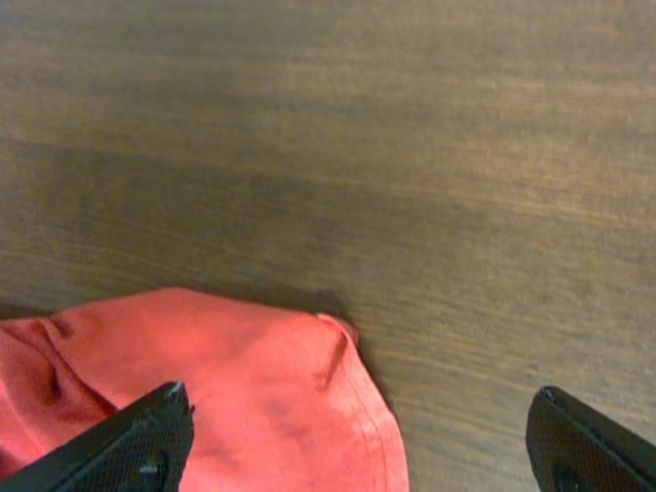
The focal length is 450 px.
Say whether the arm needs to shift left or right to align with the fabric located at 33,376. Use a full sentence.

Relative to the gripper, the fabric located at 33,376 is on the left.

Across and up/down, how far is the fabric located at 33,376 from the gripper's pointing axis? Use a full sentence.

In the gripper's frame, pointing the fingers straight at the fabric located at 33,376 calls for a shift of 15.2 cm to the left and 6.9 cm down.

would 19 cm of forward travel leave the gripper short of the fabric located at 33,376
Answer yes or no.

no

